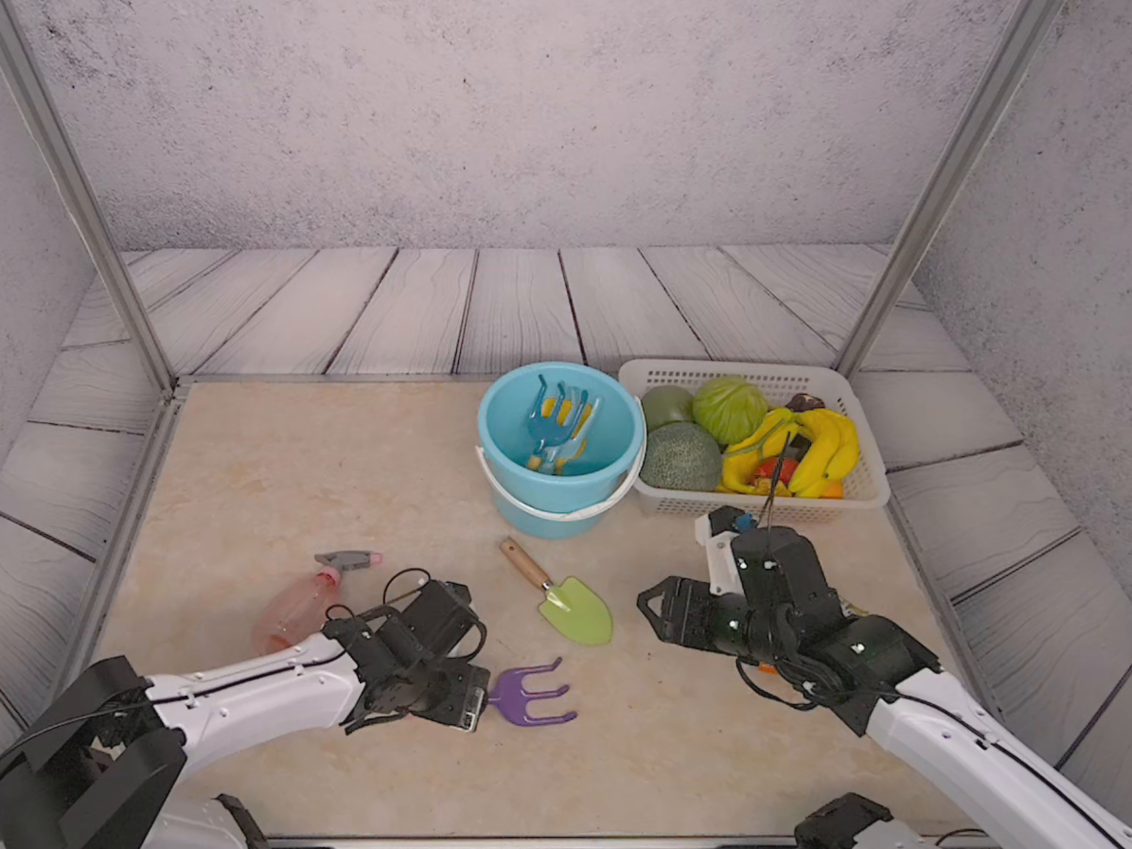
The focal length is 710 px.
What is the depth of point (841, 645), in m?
0.559
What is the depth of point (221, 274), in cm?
111.8
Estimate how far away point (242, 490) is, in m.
1.093
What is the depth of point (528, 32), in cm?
85.6
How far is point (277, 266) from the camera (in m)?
1.109
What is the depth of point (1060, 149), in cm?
81.3
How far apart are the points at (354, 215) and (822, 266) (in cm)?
72.1
